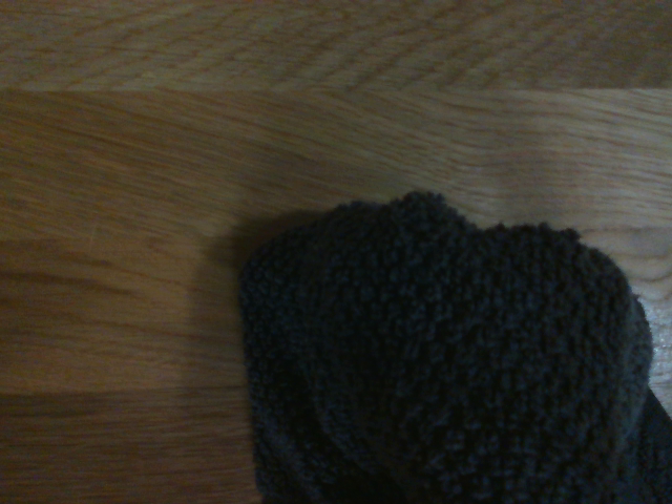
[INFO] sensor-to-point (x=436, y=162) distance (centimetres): 22.7
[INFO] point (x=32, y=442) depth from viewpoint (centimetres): 21.0
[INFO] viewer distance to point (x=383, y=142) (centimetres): 22.7
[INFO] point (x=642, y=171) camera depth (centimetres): 23.2
